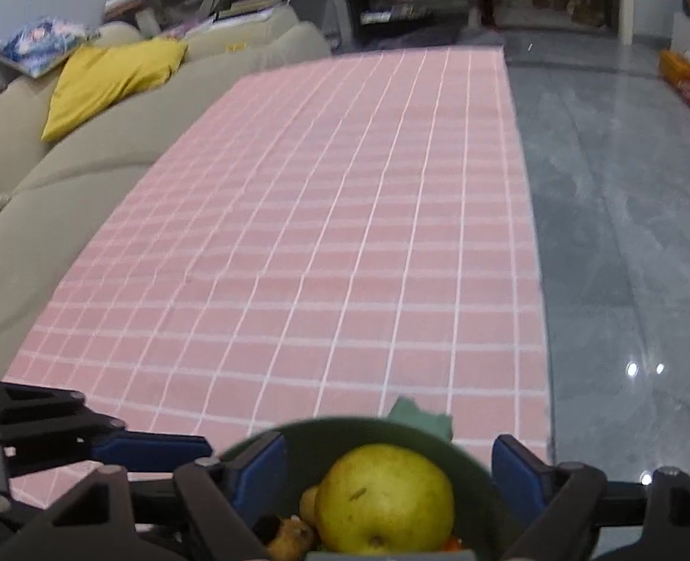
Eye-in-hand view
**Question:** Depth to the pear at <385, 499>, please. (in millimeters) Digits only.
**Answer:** 165

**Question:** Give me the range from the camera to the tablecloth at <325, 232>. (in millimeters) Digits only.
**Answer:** 466

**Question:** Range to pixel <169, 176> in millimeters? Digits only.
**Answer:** 678

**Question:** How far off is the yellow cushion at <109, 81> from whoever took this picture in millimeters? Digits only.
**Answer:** 1144

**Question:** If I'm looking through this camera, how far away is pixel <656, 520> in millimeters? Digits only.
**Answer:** 55

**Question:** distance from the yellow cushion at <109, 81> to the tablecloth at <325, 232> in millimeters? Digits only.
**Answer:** 1133

